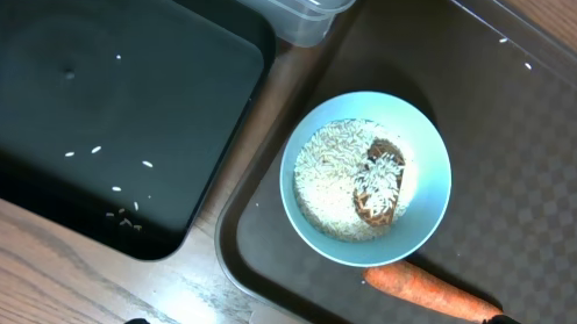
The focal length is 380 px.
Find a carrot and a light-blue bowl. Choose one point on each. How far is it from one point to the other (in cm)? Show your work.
Carrot: pixel (400, 279), depth ≈ 28.4 cm
Light-blue bowl: pixel (375, 106), depth ≈ 27.8 cm
Offset in the image plane ≈ 13.0 cm
Depth offset = 28.4 - 27.8 = 0.6 cm
Total distance = √(offset in the image plane² + depth offset²) = √(13.0² + 0.6²) = 13.0 cm
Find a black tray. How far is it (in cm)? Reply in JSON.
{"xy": [557, 242], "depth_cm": 33.1}
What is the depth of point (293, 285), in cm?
30.5
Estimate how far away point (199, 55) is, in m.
0.286
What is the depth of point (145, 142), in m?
0.286
